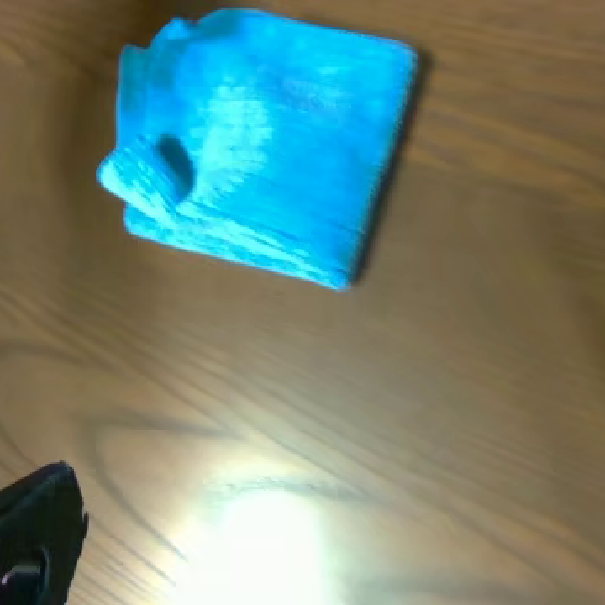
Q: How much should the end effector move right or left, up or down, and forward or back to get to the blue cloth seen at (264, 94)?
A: 3.9 centimetres left, then 5.0 centimetres up, then 24.3 centimetres forward.
